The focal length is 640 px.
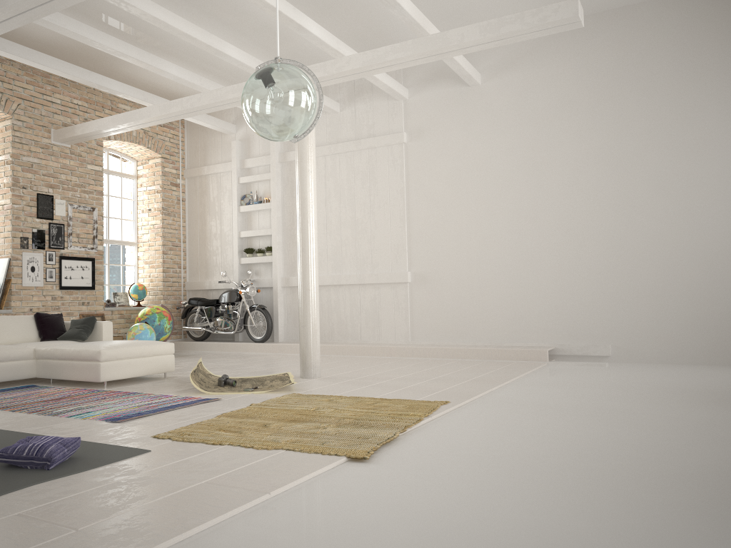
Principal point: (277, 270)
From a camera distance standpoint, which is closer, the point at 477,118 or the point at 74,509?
the point at 74,509

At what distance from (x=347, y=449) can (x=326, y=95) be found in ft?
27.6

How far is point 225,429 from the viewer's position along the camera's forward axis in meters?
4.36

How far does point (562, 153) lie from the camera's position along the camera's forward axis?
29.4 feet

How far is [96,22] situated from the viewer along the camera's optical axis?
8.77 meters

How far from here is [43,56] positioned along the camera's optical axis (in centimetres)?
851

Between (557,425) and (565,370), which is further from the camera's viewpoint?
(565,370)

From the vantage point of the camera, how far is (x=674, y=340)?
26.8 feet

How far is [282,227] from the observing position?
37.6 ft

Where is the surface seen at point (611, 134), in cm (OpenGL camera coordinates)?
(452, 185, -863)

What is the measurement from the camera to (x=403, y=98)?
1017 centimetres

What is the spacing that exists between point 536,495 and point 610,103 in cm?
746

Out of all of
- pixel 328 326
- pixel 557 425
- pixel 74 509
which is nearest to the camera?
pixel 74 509

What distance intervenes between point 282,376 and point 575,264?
458 centimetres

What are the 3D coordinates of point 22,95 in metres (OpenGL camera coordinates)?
(-3.87, 2.65, -9.65)

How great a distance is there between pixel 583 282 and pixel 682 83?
111 inches

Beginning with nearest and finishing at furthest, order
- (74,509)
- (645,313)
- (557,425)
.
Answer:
(74,509), (557,425), (645,313)

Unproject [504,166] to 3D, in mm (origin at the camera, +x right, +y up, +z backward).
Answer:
(3340, 1536, -9383)

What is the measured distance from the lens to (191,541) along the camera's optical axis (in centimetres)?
237

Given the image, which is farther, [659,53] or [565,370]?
[659,53]

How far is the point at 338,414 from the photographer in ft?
15.8

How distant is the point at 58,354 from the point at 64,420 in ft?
7.50

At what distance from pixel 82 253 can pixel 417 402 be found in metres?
6.91
